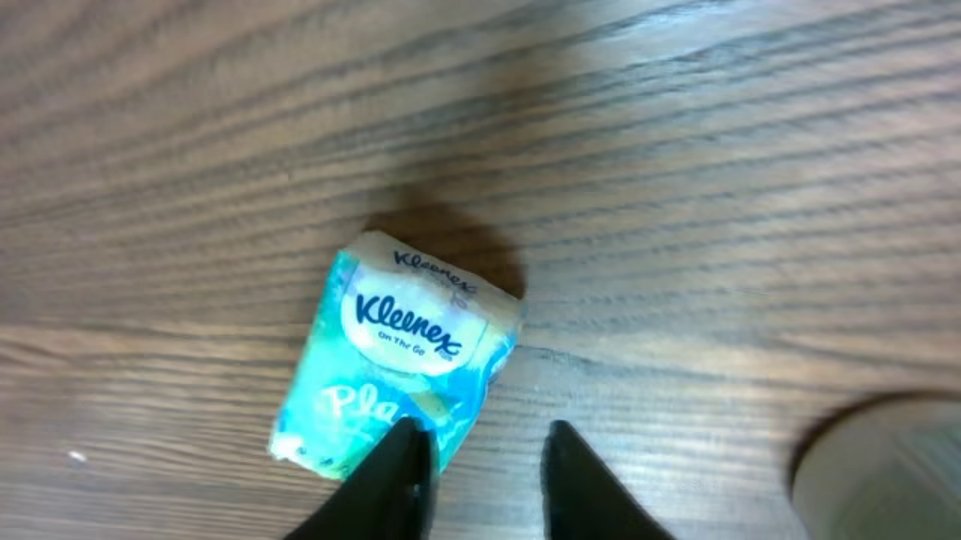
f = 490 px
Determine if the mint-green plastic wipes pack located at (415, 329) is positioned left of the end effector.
Yes.
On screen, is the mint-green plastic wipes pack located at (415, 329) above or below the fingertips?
Above.
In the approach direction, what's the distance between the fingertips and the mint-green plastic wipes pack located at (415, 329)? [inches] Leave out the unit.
1.1
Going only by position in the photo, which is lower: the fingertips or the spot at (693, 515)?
The spot at (693, 515).
